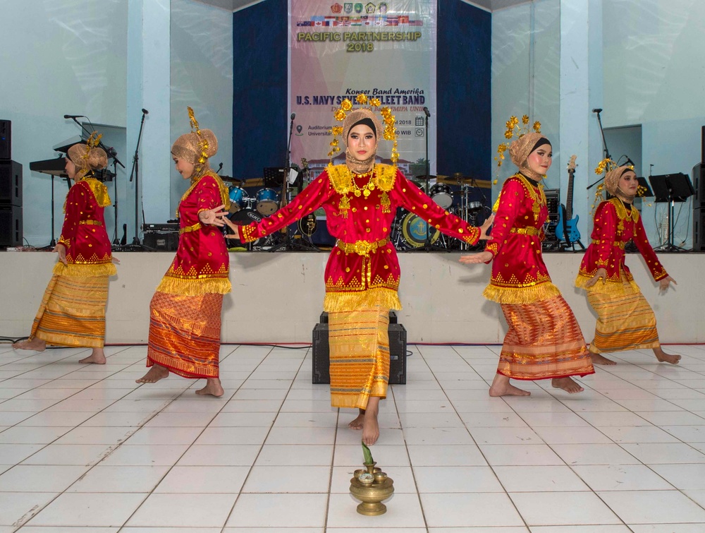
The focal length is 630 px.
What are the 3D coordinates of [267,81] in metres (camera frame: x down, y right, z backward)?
(-2.99, -1.37, -10.13)

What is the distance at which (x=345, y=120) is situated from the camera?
309cm

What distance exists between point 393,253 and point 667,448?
1.51 metres

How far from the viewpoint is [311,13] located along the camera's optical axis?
9.87 m

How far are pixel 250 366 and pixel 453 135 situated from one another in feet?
21.0

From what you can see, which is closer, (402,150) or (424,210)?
(424,210)

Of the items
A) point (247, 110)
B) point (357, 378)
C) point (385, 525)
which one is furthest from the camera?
point (247, 110)

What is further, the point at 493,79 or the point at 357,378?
the point at 493,79

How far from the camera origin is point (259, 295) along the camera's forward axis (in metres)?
5.95

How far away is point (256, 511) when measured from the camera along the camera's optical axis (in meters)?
2.07

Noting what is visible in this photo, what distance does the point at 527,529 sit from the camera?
193 centimetres

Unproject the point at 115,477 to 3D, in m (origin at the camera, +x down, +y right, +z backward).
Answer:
(0.81, -0.91, -2.40)

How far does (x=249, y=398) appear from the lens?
3826 millimetres

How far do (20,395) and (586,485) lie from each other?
324 centimetres

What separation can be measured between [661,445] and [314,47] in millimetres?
8496

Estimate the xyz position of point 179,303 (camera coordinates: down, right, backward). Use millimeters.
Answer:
(220, -1038, -3758)

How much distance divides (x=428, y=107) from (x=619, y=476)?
8.13m

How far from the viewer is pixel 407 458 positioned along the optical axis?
266 cm

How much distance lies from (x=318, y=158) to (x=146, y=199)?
8.95 feet

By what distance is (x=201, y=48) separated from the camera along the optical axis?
10.2 meters

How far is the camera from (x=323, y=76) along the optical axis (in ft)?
32.4

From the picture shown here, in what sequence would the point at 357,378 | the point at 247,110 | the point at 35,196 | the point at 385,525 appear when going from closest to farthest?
the point at 385,525, the point at 357,378, the point at 35,196, the point at 247,110
